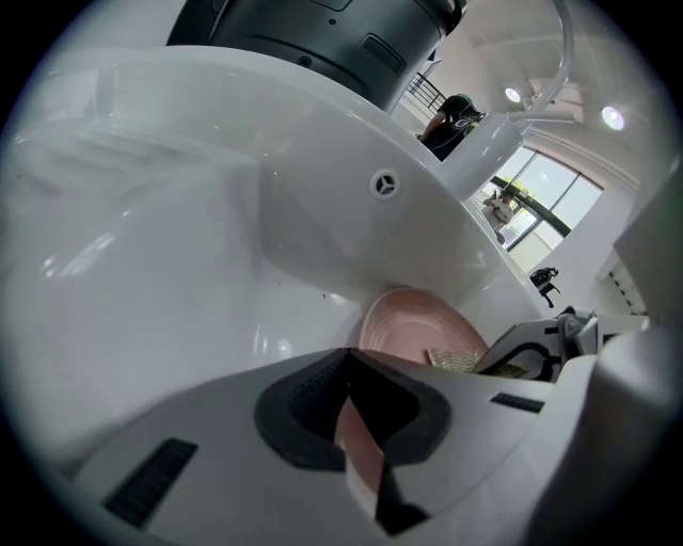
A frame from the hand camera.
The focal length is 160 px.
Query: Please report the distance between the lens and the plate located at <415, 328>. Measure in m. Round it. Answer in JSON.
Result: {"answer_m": 0.20}
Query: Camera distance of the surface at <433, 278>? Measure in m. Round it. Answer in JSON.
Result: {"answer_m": 0.20}
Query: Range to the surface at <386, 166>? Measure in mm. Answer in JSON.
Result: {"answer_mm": 116}
